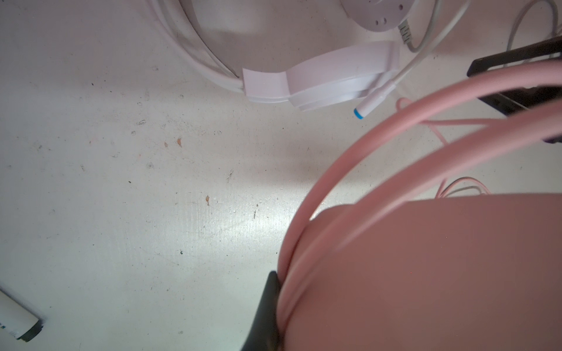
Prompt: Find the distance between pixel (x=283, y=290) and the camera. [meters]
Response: 0.065 m

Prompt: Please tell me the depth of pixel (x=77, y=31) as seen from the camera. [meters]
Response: 0.157 m

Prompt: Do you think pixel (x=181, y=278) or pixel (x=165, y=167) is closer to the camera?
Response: pixel (x=165, y=167)

